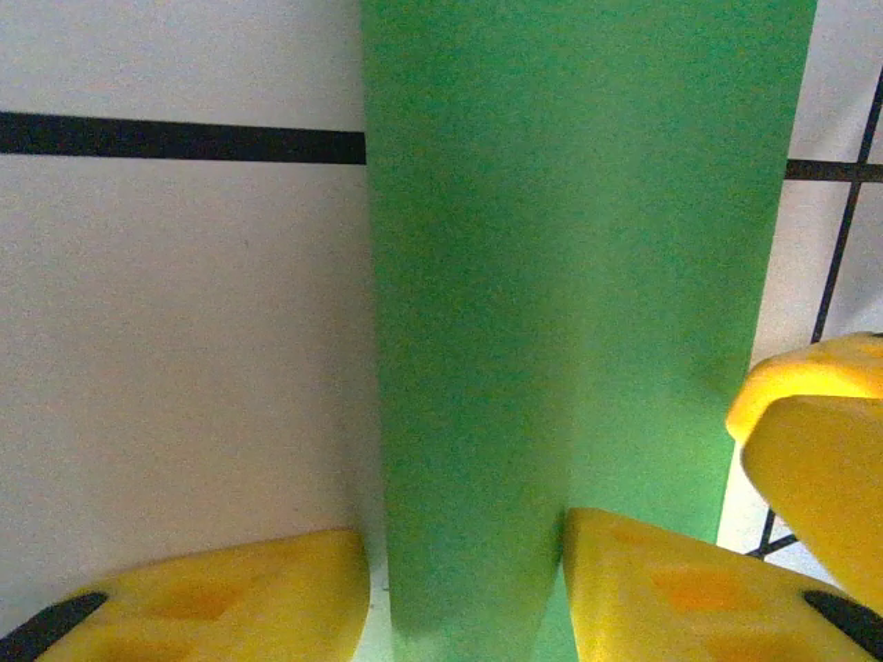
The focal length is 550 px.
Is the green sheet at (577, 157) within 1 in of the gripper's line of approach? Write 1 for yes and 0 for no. 0
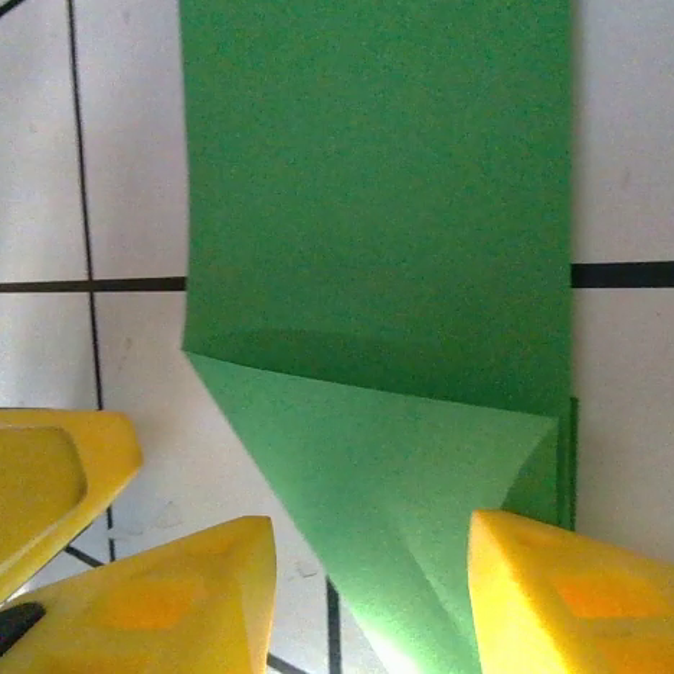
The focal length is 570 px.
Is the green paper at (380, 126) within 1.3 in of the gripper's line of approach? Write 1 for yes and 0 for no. 0
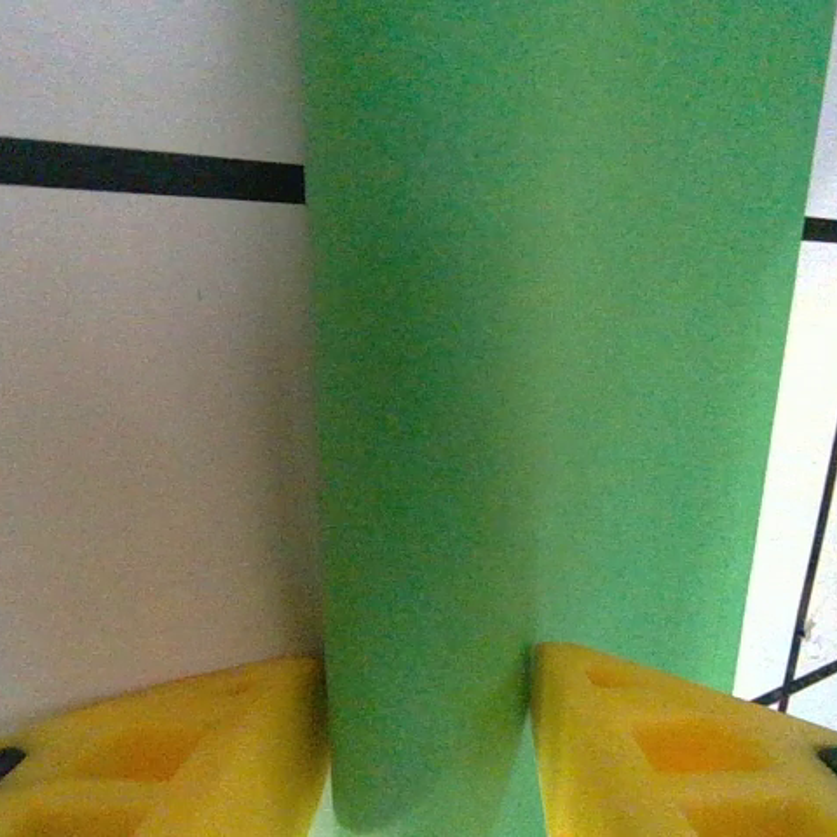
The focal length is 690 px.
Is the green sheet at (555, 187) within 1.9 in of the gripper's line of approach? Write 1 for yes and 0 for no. 0
